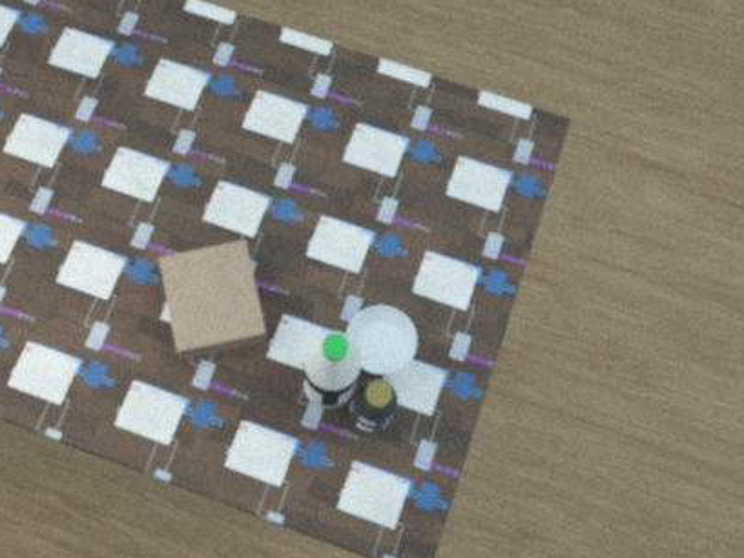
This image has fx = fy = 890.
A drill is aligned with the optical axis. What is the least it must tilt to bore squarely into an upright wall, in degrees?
70
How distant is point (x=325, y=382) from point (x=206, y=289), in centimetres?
23.2
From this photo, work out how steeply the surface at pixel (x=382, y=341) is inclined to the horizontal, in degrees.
0
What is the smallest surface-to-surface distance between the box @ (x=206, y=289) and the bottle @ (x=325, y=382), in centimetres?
6.6
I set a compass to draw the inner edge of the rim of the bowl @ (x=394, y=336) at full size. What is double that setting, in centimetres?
9.0
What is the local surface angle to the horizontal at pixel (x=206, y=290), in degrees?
0
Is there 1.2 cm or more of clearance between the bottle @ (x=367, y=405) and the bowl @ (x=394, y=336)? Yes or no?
Yes.
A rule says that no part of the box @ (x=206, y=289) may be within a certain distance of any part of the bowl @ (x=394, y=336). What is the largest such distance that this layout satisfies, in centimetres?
10.5
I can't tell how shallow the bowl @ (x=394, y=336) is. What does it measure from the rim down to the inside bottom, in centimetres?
1.9
